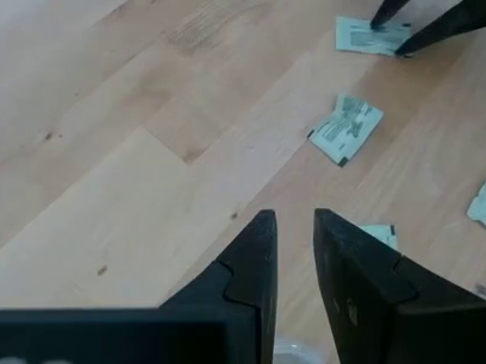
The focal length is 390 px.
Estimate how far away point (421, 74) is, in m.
0.301
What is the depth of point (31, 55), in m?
0.287
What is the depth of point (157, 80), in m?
0.285
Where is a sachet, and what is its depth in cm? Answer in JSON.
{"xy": [363, 37], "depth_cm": 31.3}
